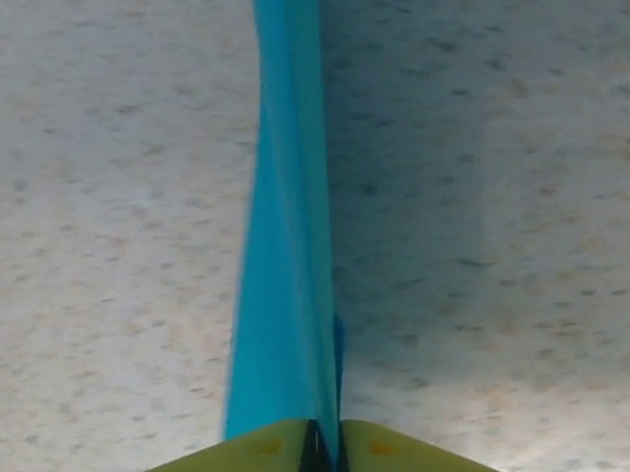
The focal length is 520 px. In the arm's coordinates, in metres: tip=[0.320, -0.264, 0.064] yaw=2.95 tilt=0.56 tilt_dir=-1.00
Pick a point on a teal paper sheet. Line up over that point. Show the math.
Teal paper sheet: at (286, 343)
Where the gripper would land: (403, 365)
Error right in the image ≈ -0.036 m
Error up in the image ≈ 0.002 m
Image right, in the arm's axes = (cos(yaw), sin(yaw)) = (cos(2.95), sin(2.95)) = (-0.982, 0.190)
Image up, in the arm's axes = (-sin(yaw), cos(yaw)) = (-0.190, -0.982)
Move = error right × image right + error up × image up = -0.036 × (-0.982, 0.190) + 0.002 × (-0.190, -0.982) = (0.035, -0.009) m
Target = tip + move = (0.320, -0.264) + (0.035, -0.009) = (0.355, -0.273) m
Distance to move = √(0.035² + (-0.009)²) = 0.036 m
Lined up before moving (within 0.02 m)? 0.036 ≥ 0.02, so no
